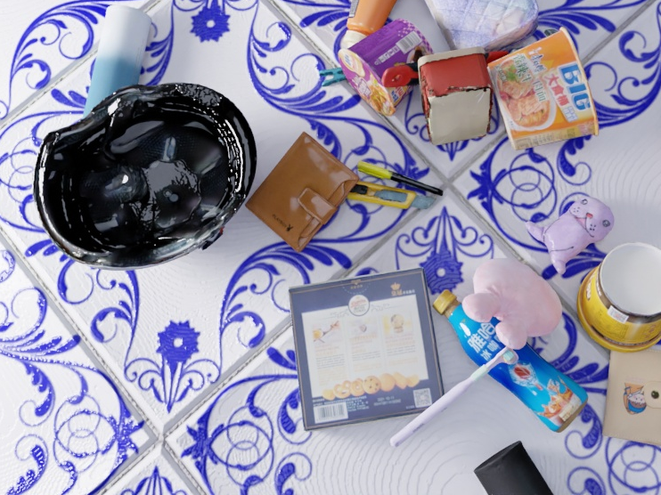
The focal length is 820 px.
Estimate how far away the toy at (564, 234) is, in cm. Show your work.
Edges: (548, 254), (610, 209)
Actual size parallel to the image plane ≈ 10.0 cm
Apparent size = √((610 - 548)² + (254 - 209)²) = 77 px
Depth = focal length · actual size / apparent size = 820 · 10.0 / 77 = 106.5 cm
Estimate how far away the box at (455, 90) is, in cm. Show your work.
Edges: (450, 50), (466, 140)
Actual size parallel to the image plane ≈ 11.8 cm
Apparent size = √((466 - 450)² + (140 - 50)²) = 91 px
Depth = focal length · actual size / apparent size = 820 · 11.8 / 91 = 106.3 cm
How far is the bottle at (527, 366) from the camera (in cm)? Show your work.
Edges: (437, 296), (575, 417)
Actual size parallel to the image plane ≈ 22.9 cm
Apparent size = √((575 - 437)² + (417 - 296)²) = 184 px
Depth = focal length · actual size / apparent size = 820 · 22.9 / 184 = 102.1 cm
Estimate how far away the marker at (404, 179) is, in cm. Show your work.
Edges: (357, 165), (443, 193)
Actual size parallel to the image plane ≈ 12.3 cm
Apparent size = √((443 - 357)² + (193 - 165)²) = 90 px
Depth = focal length · actual size / apparent size = 820 · 12.3 / 90 = 112.1 cm
